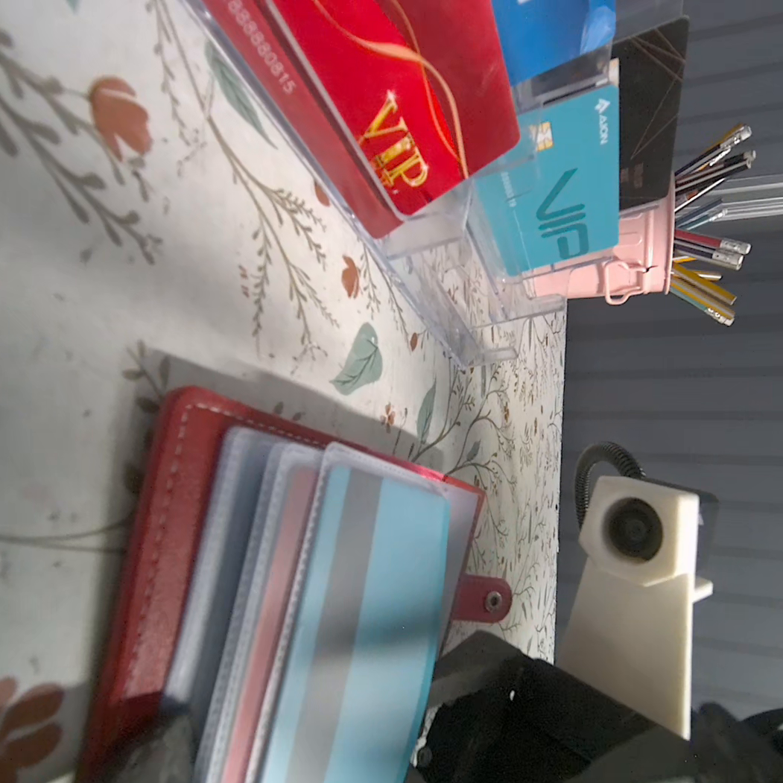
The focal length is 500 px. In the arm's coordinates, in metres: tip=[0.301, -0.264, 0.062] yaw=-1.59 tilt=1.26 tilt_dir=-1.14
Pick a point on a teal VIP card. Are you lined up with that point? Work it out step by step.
Teal VIP card: at (550, 203)
Where the gripper would land if lowered straight down: (295, 708)
Gap right in the image ≈ 0.128 m
Gap up in the image ≈ 0.142 m
Image right, in the arm's axes = (cos(yaw), sin(yaw)) = (cos(-1.59), sin(-1.59)) = (-0.019, -1.000)
Image up, in the arm's axes = (-sin(yaw), cos(yaw)) = (1.000, -0.019)
Move = gap right * image right + gap up * image up = 0.128 * (-0.019, -1.000) + 0.142 * (1.000, -0.019) = (0.140, -0.131) m
Goal = tip + move = (0.301, -0.264) + (0.140, -0.131) = (0.441, -0.395) m
Length of the move = sqrt(0.140^2 + (-0.131)^2) = 0.192 m
Lined up (within 0.02 m)? 0.192 >= 0.02, so no
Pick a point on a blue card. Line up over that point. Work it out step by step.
Blue card: at (550, 32)
Where the gripper would land if lowered straight down: (295, 708)
Gap right in the image ≈ 0.064 m
Gap up in the image ≈ 0.161 m
Image right, in the arm's axes = (cos(yaw), sin(yaw)) = (cos(-1.59), sin(-1.59)) = (-0.019, -1.000)
Image up, in the arm's axes = (-sin(yaw), cos(yaw)) = (1.000, -0.019)
Move = gap right * image right + gap up * image up = 0.064 * (-0.019, -1.000) + 0.161 * (1.000, -0.019) = (0.160, -0.067) m
Goal = tip + move = (0.301, -0.264) + (0.160, -0.067) = (0.461, -0.331) m
Length of the move = sqrt(0.160^2 + (-0.067)^2) = 0.173 m
Lined up before the move (within 0.02 m)? 0.173 >= 0.02, so no
